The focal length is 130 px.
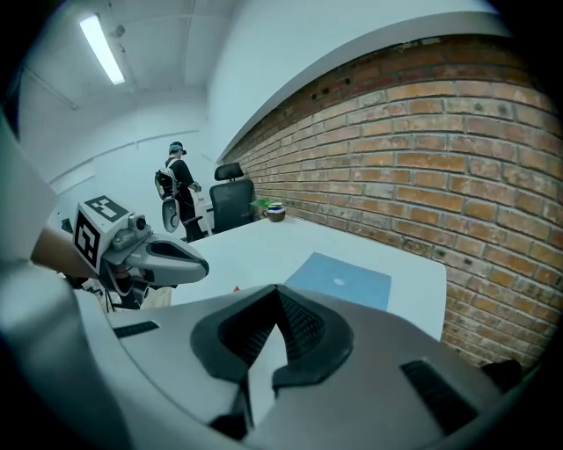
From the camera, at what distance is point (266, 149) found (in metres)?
1.011

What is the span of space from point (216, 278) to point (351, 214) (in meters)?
0.589

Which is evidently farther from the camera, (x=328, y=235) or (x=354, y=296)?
(x=328, y=235)

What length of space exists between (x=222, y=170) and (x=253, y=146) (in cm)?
48.1

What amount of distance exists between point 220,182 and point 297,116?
89.52 inches

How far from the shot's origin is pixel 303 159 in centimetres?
72.6

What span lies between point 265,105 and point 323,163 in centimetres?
51.9

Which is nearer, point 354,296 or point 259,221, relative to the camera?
point 354,296

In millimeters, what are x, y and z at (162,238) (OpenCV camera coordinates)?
(-182, 27, 166)

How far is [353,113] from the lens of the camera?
41.3cm

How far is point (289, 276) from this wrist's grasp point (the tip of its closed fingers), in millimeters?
234

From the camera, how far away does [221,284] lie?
12.45 inches

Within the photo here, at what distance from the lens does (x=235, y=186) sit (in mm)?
1403

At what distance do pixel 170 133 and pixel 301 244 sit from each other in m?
3.066

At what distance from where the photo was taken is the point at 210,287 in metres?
0.306

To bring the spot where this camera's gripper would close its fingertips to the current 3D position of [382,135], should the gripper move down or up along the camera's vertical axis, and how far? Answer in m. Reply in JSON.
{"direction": "up", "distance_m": 0.362}

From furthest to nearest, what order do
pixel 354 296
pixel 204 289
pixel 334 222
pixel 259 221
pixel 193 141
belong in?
1. pixel 193 141
2. pixel 259 221
3. pixel 334 222
4. pixel 204 289
5. pixel 354 296

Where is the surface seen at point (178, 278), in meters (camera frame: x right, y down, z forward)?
(-0.130, 0.073, 0.138)

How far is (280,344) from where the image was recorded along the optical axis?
0.168 meters

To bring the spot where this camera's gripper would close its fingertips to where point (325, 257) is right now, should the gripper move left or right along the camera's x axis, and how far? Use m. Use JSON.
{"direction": "right", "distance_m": 0.139}

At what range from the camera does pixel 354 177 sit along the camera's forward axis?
1.659 feet

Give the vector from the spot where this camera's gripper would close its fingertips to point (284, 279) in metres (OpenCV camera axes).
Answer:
(0.018, 0.091, 0.208)

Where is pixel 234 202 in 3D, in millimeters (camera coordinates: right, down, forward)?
(-496, -204, 1399)

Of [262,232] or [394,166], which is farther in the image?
[262,232]

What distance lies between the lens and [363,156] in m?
0.446

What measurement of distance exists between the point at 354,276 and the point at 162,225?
302.4 cm

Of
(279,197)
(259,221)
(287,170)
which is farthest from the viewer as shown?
(279,197)
